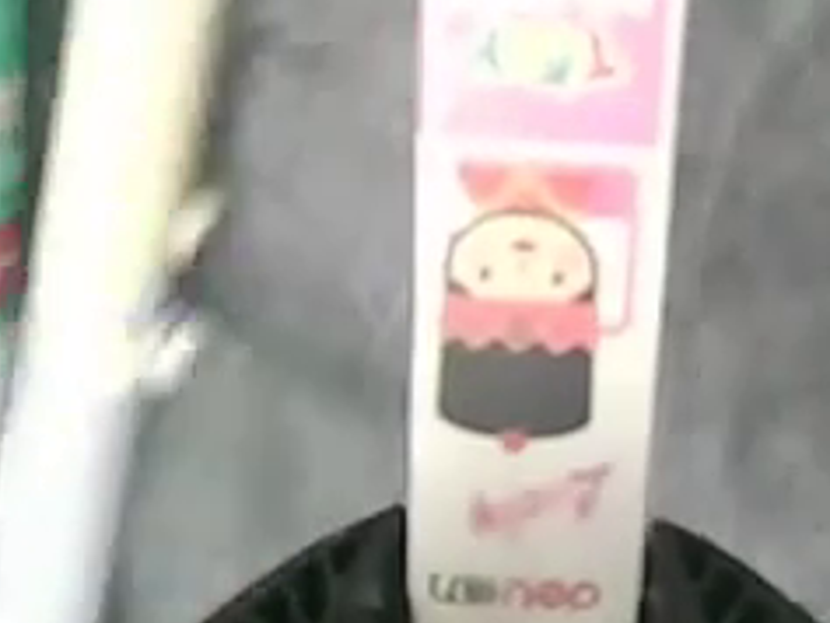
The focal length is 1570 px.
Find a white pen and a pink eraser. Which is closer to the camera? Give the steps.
White pen: pixel (138, 8), depth: about 15.3 cm
Pink eraser: pixel (558, 183), depth: about 11.5 cm
Comparison: 11.5 < 15.3
Closer: pink eraser
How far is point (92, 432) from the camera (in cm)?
16.7
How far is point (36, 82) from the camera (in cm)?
16.8
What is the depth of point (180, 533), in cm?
18.1
